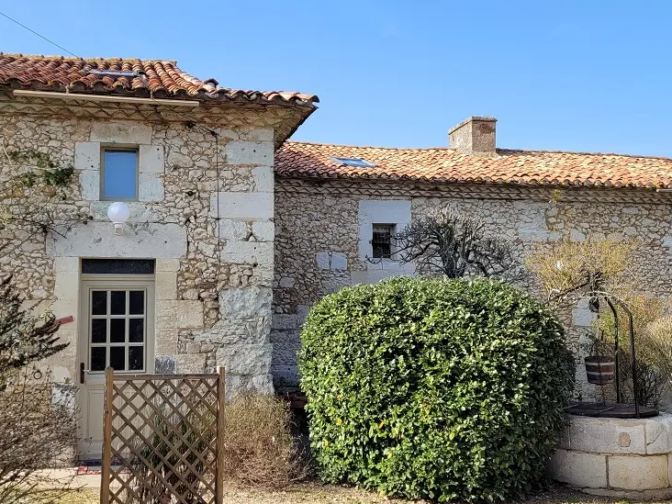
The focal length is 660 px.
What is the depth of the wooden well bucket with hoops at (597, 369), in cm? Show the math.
Edge pixels: (585, 370), (614, 370)
Actual size: about 29.6 cm
Apparent size = 614 - 585 = 29 px
Distance = focal length * actual size / apparent size = 660 * 29.6 / 29 = 673.7 cm
